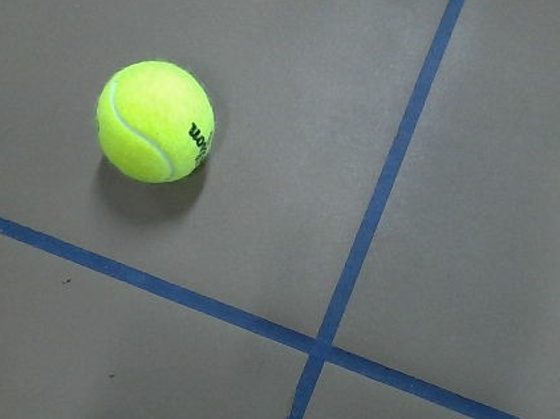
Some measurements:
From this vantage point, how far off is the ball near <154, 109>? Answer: approx. 32.7 centimetres
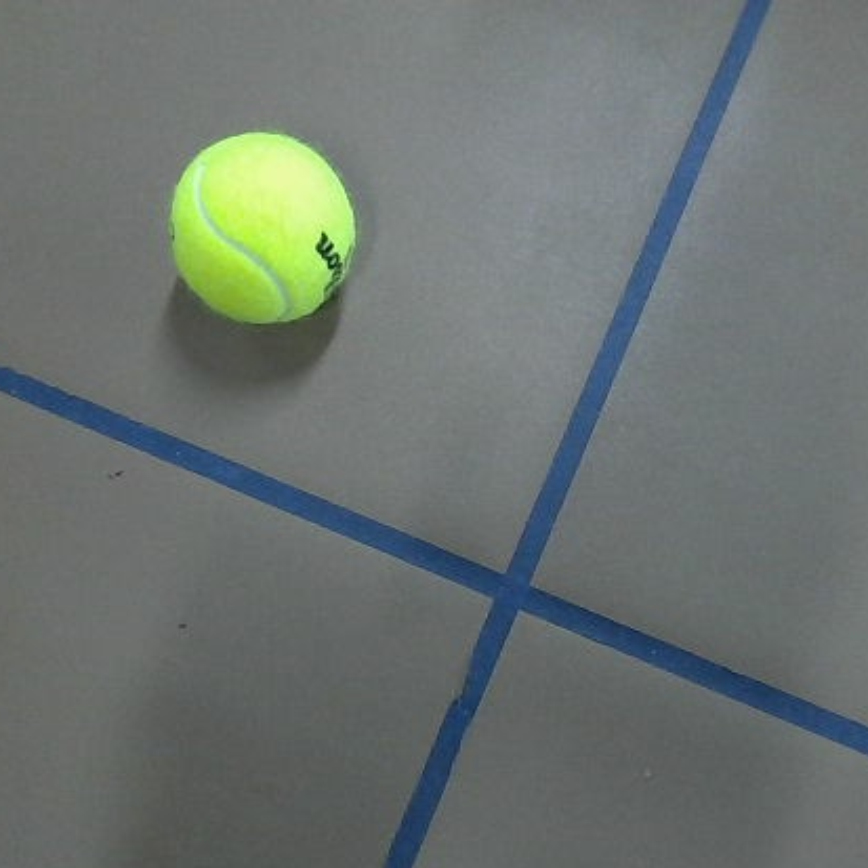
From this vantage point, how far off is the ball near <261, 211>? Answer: approx. 33.0 centimetres
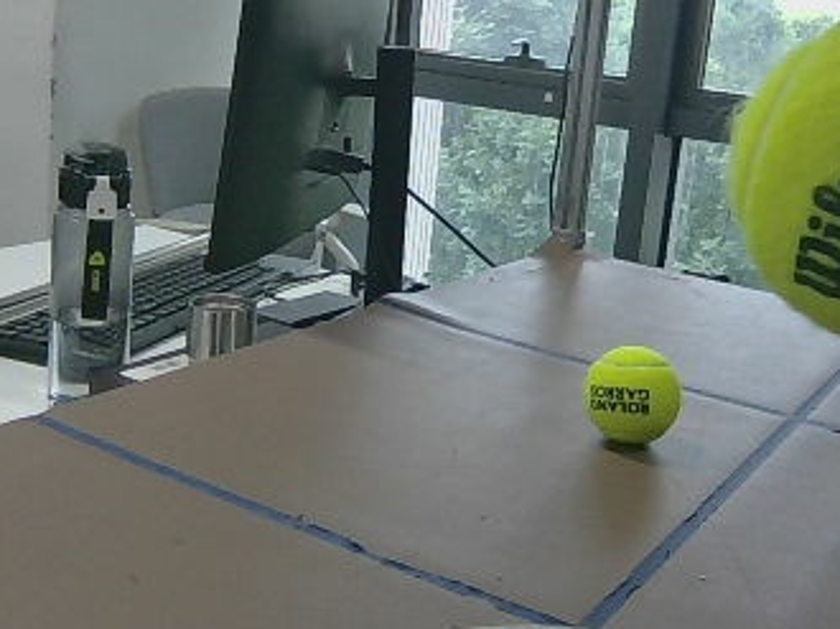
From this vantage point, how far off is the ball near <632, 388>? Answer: approx. 80.2 centimetres
